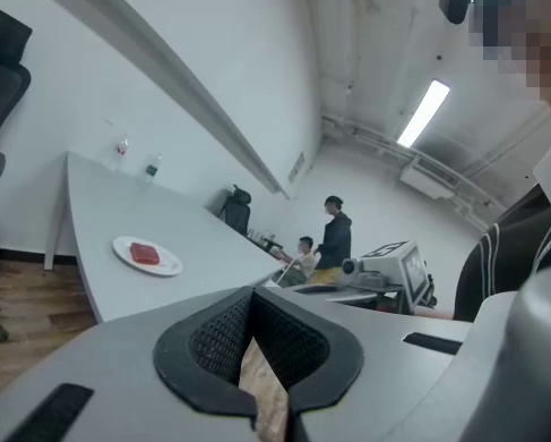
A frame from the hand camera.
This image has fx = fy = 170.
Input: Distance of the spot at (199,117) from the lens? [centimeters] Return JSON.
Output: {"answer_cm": 106.0}
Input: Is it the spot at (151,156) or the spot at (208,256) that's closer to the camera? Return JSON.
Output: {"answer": "spot at (208,256)"}
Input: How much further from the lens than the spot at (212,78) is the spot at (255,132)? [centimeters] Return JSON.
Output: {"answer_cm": 68.6}
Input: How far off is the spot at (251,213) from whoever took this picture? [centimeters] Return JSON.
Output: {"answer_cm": 273.5}
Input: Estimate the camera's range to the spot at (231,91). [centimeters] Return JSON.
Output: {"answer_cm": 101.1}
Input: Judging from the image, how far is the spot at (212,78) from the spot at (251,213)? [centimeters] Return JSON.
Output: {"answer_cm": 206.7}
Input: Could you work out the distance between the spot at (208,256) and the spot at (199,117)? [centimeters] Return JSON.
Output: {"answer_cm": 108.2}
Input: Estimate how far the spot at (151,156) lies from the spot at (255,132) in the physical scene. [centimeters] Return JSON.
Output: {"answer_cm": 98.7}
